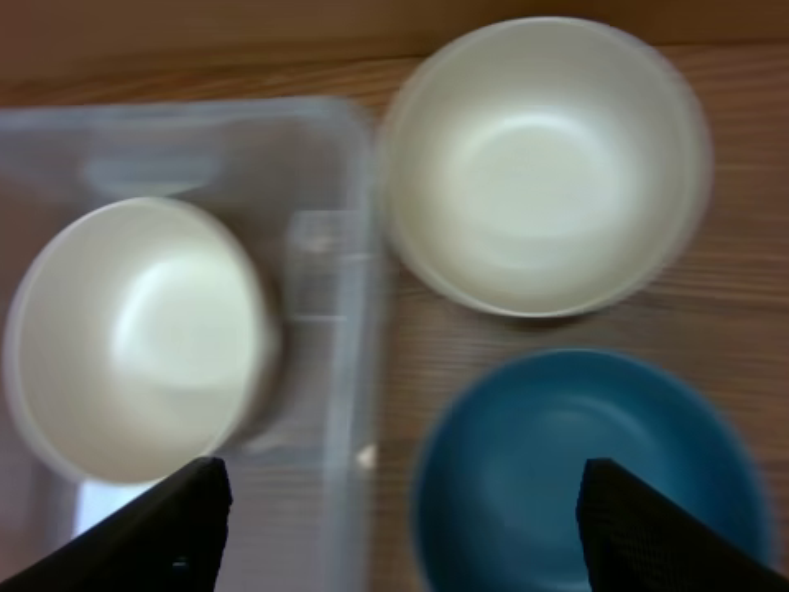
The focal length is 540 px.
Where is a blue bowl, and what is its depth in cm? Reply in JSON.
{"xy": [572, 405], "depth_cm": 32.5}
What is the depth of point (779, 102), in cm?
32.3
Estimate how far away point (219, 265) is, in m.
0.340
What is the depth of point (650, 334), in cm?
32.2
